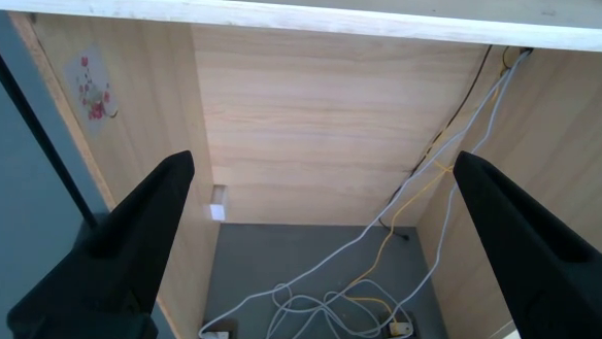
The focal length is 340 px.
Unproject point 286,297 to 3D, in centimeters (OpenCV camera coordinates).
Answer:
(-4.8, 44.0, 115.4)

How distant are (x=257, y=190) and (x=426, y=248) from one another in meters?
0.672

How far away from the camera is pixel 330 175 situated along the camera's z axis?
114.6cm

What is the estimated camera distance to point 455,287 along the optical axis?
42.73 inches

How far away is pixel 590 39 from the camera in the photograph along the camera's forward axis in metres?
0.220

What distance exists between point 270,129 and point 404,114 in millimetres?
390

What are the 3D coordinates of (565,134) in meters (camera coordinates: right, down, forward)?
(0.562, -0.075, 0.713)

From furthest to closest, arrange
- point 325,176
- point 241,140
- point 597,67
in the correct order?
point 325,176 → point 241,140 → point 597,67

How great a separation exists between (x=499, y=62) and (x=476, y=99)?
11.6 centimetres

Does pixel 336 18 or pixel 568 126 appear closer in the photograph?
pixel 336 18

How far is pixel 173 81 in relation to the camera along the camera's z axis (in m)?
0.670

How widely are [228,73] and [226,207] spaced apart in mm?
477

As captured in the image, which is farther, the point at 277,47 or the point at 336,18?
the point at 277,47

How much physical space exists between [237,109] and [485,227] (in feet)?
2.870

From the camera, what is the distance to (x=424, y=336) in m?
1.110

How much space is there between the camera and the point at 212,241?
3.867ft

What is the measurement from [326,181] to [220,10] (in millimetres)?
988

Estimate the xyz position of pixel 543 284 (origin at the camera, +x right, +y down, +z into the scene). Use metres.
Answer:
(0.058, 0.028, 0.080)

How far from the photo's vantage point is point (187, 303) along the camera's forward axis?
869mm

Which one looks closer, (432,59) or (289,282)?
(432,59)

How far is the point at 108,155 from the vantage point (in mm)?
430

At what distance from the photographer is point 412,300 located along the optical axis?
1.180 meters

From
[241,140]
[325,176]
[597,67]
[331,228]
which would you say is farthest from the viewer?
[331,228]
